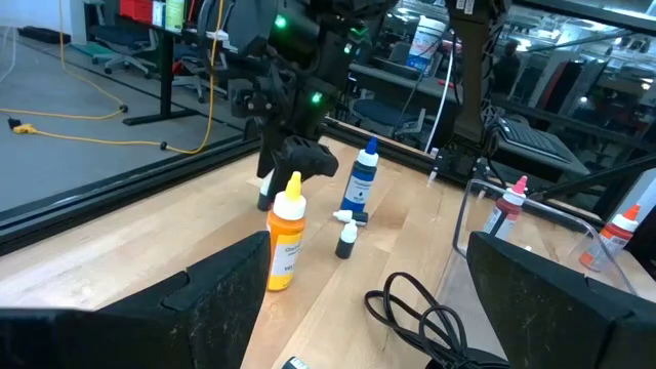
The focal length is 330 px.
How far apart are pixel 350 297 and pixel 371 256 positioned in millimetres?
87

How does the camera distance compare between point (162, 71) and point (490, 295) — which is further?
point (162, 71)

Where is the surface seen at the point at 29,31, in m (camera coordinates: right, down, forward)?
(-3.274, -1.704, 3.574)

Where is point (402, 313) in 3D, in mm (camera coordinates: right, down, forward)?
(73, 129, 342)

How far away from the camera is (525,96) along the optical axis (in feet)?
10.612

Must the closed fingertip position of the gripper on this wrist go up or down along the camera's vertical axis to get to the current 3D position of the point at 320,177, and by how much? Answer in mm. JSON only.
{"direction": "up", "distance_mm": 38}

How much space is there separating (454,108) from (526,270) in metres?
1.007

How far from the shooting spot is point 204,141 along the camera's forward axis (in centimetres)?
265.9

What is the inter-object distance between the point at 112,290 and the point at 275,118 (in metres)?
0.216

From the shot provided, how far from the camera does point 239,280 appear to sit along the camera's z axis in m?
0.085

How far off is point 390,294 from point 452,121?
0.789 meters

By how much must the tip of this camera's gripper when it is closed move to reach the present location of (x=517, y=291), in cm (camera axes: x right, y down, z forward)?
(3.4, 0.5, -3.1)

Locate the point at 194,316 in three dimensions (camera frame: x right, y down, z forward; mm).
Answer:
(-27, 25, 66)

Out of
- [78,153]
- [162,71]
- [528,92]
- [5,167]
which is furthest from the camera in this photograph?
[528,92]

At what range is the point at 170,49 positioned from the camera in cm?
262.4

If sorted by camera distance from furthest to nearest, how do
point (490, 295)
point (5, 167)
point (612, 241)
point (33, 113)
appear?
point (33, 113) > point (5, 167) > point (612, 241) > point (490, 295)

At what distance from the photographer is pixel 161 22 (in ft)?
7.062

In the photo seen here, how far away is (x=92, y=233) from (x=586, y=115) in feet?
12.920

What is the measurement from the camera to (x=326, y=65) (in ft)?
1.090

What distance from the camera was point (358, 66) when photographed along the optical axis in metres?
1.103

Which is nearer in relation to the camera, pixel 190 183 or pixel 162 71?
pixel 190 183

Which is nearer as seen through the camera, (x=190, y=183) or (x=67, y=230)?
(x=67, y=230)

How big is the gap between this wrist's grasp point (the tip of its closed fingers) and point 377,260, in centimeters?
32.3

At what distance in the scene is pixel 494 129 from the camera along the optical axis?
66.2cm

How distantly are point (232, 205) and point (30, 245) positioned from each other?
202mm

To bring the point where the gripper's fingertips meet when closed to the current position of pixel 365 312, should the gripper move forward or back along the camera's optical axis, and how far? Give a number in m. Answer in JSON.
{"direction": "forward", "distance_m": 0.226}

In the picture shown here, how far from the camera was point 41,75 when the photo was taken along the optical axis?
2.916 metres
